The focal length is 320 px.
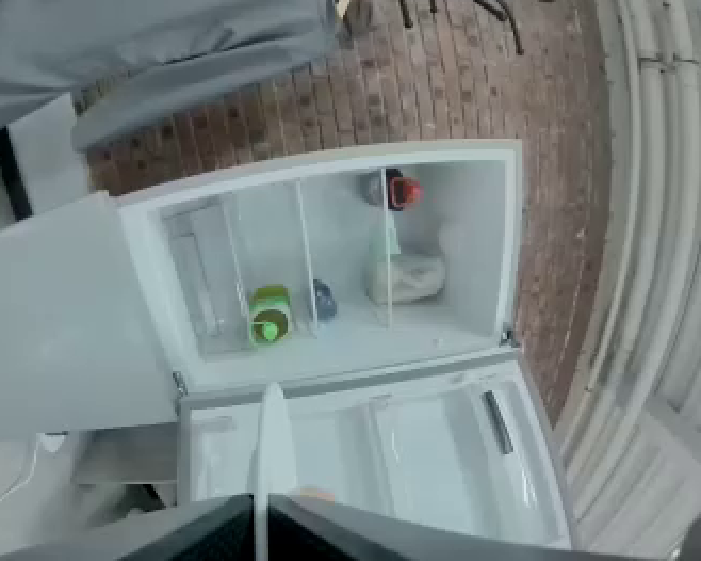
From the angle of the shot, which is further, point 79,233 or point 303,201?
point 303,201

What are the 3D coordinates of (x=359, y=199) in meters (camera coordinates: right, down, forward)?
(0.030, -0.255, 1.039)

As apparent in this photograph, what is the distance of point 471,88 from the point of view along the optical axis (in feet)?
3.77

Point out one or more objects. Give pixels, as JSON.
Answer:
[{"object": "plate", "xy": [269, 431]}, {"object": "fridge", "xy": [331, 286]}]

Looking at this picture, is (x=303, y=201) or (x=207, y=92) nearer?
(x=207, y=92)

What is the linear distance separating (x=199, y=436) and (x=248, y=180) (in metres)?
0.52

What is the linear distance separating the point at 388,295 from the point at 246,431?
1.618ft

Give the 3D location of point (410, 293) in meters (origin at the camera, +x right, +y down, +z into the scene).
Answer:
(0.173, 0.035, 0.960)

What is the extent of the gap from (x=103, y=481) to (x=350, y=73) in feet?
5.55

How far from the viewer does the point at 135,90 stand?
53.6 cm

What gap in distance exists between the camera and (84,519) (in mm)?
721

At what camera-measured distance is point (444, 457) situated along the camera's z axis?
0.56 m

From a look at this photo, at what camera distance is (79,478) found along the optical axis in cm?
76.2

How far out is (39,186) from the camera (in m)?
0.81

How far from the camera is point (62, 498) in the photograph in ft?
2.17

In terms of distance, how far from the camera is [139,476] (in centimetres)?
83.2

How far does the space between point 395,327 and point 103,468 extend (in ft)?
3.79

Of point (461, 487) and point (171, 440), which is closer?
point (461, 487)
